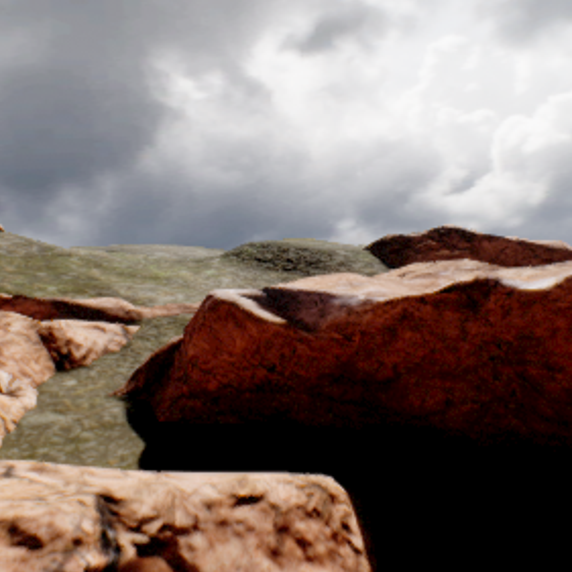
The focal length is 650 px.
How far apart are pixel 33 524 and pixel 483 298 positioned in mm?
16365

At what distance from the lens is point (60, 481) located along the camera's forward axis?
16843 mm

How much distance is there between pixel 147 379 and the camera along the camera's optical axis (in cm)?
3159

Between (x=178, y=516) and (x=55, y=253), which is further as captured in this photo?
(x=55, y=253)

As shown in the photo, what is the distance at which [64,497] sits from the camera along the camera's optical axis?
51.5ft

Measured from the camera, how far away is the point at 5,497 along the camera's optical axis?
1564 cm

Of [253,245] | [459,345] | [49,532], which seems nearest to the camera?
[49,532]

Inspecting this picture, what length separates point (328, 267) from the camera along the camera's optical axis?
219ft

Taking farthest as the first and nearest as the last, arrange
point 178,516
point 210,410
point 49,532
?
1. point 210,410
2. point 178,516
3. point 49,532

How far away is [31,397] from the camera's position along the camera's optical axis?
103 ft

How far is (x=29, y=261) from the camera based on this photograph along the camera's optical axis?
64.0m

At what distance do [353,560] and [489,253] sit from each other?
55.5m

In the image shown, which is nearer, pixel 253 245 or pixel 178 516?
pixel 178 516

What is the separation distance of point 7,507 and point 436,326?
15.8 metres

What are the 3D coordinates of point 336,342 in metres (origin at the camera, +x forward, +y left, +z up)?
(25.86, -2.01, -2.04)

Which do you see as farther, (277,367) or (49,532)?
(277,367)

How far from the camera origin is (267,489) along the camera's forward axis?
18.8 meters

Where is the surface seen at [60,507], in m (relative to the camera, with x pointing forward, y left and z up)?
(14.78, 4.72, -4.51)

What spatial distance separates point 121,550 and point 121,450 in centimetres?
1127

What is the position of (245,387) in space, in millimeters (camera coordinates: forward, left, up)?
(27987, 1631, -3986)

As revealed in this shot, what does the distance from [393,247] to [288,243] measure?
1281 cm

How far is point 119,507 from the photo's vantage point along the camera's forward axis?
1624 cm

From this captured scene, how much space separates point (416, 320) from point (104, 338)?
21138 mm
